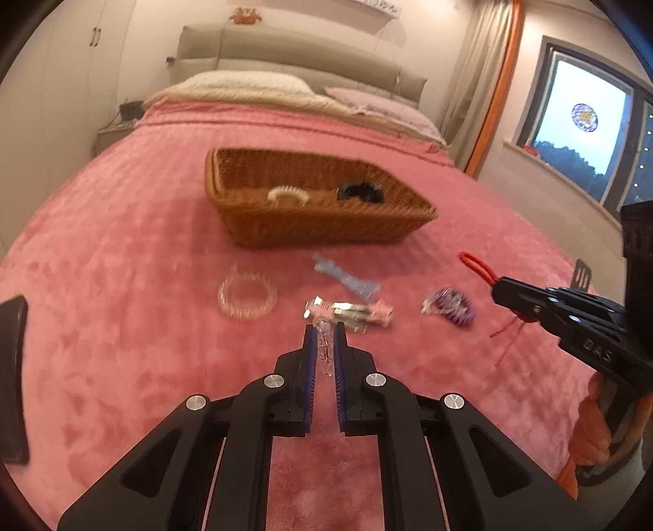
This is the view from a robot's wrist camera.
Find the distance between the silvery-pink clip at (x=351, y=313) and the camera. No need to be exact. 21 centimetres
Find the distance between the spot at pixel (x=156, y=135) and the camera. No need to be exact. 53 centimetres
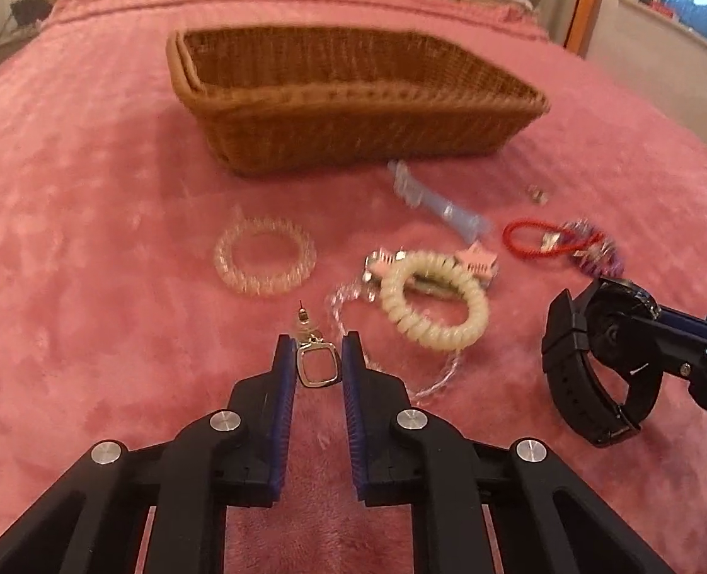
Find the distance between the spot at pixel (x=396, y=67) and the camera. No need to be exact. 35 centimetres
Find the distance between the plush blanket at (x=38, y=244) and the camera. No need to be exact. 16 centimetres
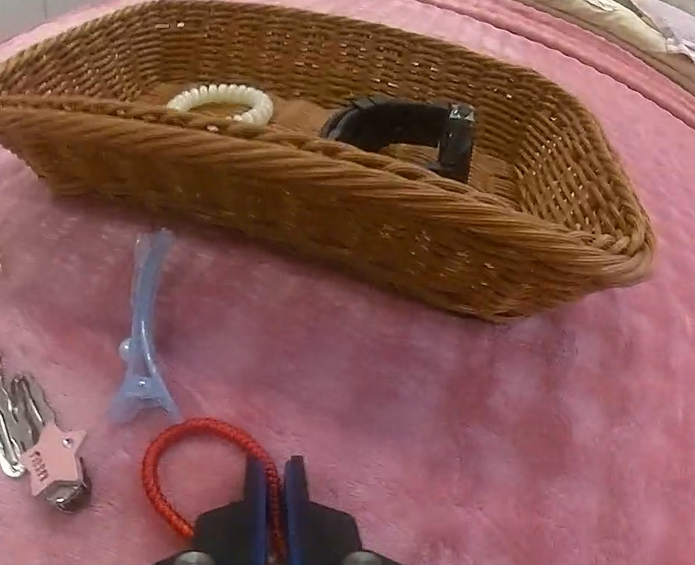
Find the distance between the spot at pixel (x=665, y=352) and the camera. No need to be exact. 19 centimetres
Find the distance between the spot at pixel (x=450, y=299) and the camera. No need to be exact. 17 centimetres
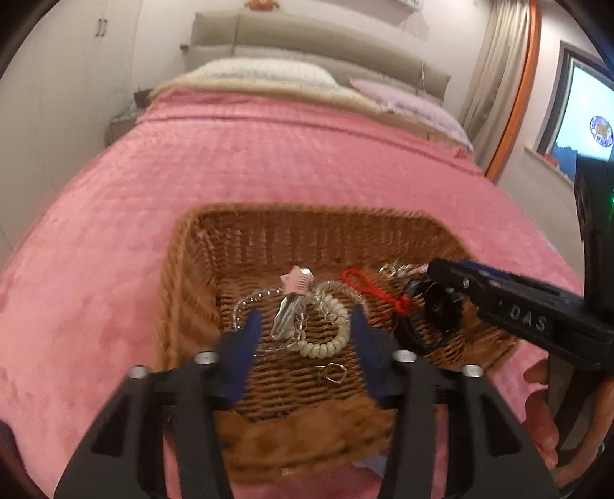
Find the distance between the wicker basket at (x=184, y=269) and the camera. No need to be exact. 13 centimetres
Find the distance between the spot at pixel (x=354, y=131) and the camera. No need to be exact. 76 centimetres
